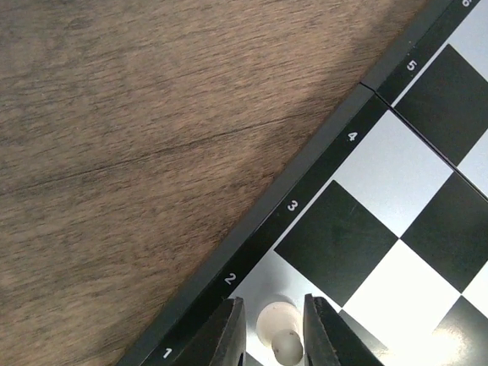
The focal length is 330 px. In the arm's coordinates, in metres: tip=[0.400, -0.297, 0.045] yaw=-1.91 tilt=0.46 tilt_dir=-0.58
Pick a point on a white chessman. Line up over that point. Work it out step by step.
White chessman: pixel (280, 319)
Going straight down, the gripper lands at: (270, 303)
Gap right in the image ≈ 0.003 m
Gap up in the image ≈ -0.004 m
Image right, in the arm's axes = (cos(yaw), sin(yaw)) = (cos(-1.91), sin(-1.91)) = (-0.333, -0.943)
Image up, in the arm's axes = (-sin(yaw), cos(yaw)) = (0.943, -0.333)
Move = gap right · image right + gap up · image up = 0.003 · (-0.333, -0.943) + (-0.004) · (0.943, -0.333) = (-0.005, -0.001) m
New position = tip + move = (0.400, -0.297) + (-0.005, -0.001) = (0.395, -0.298) m
Distance to move = √((-0.005)² + (-0.001)²) = 0.005 m
Lined up already (within 0.02 m)? 0.005 < 0.02, so yes
